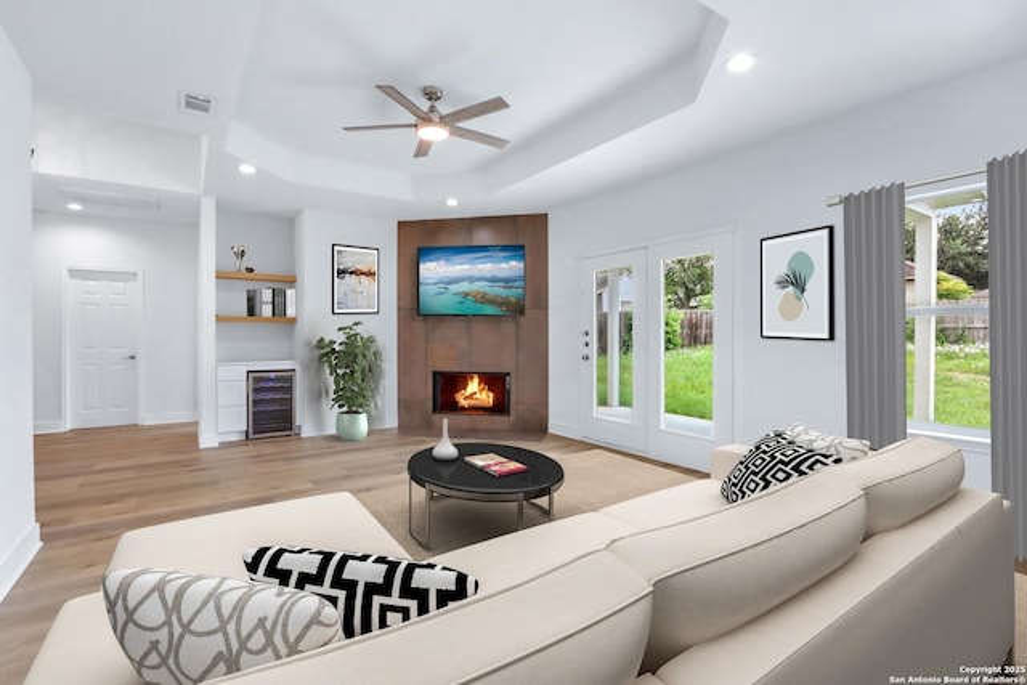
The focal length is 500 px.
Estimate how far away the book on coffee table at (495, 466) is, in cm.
281.0
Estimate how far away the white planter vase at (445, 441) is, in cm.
290.8
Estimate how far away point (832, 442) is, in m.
1.90
